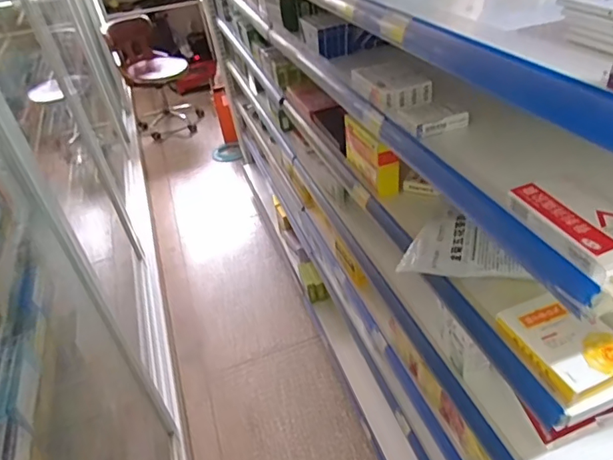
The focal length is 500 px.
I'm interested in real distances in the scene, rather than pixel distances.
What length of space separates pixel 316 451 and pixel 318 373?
0.30 m

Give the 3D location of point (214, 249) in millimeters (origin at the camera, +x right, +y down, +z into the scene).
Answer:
(-467, 103, 2648)

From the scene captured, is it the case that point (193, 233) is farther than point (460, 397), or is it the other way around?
point (193, 233)

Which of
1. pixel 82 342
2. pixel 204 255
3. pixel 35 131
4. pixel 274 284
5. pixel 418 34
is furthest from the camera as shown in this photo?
pixel 204 255

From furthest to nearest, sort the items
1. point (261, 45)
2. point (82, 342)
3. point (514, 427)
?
point (261, 45) > point (82, 342) > point (514, 427)

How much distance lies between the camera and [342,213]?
134.0 cm

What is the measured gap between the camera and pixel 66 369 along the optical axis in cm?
127.7

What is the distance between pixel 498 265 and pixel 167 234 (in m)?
2.37

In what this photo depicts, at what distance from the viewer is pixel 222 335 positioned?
2115mm

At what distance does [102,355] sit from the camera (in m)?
1.44

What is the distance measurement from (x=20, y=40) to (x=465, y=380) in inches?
77.31

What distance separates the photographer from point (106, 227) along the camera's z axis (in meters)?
2.76

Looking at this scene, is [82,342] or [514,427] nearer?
[514,427]

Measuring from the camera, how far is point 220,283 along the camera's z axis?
7.834 feet

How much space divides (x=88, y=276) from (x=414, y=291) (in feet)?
2.42

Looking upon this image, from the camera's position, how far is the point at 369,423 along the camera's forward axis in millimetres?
1482

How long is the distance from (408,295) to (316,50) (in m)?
0.57

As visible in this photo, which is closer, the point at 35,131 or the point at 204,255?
the point at 35,131

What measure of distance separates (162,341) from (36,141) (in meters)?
0.92

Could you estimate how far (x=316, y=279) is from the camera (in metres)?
1.92

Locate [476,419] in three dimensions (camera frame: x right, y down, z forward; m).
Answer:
(0.287, 0.317, 0.809)

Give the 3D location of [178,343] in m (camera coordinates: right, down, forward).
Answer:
(-0.520, 0.470, 2.115)

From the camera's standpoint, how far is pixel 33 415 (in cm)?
90.8
